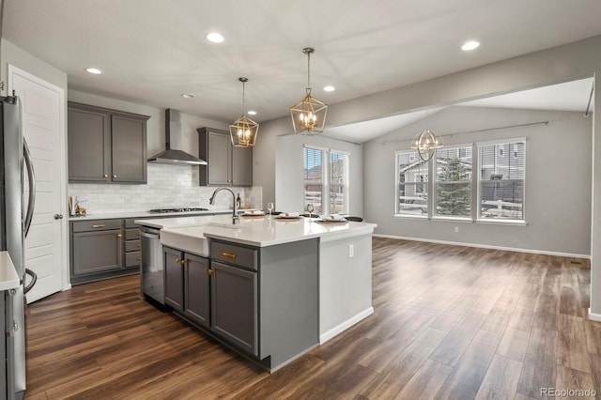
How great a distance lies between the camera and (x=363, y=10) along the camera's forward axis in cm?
257

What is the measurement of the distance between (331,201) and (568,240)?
4905mm

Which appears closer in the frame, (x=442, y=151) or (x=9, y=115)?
(x=9, y=115)

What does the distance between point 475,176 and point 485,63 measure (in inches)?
158

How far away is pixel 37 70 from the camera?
11.2ft

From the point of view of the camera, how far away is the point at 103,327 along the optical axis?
9.18ft

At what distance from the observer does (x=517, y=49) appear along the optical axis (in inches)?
127

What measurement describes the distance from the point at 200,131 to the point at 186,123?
296mm

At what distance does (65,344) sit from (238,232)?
1.68 m

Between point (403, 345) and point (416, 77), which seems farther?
point (416, 77)

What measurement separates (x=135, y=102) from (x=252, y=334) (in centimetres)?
458

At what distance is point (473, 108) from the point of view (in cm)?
691

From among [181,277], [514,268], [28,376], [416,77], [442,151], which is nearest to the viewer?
[28,376]

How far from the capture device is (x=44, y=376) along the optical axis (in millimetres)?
2047

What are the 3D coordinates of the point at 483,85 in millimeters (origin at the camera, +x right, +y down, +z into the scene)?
(2168, -1354, 3648)

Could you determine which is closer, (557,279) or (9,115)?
(9,115)

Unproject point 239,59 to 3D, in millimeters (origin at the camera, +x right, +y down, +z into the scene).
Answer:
(-685, -1589, 3479)

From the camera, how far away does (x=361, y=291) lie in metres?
2.98

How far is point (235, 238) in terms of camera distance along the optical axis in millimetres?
2150

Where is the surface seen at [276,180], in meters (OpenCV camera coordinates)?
(-0.48, -0.39, 6.15)

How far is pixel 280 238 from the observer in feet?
6.88

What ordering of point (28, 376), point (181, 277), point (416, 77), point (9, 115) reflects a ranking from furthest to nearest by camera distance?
point (416, 77) → point (181, 277) → point (28, 376) → point (9, 115)

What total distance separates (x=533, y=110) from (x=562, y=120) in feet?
1.73
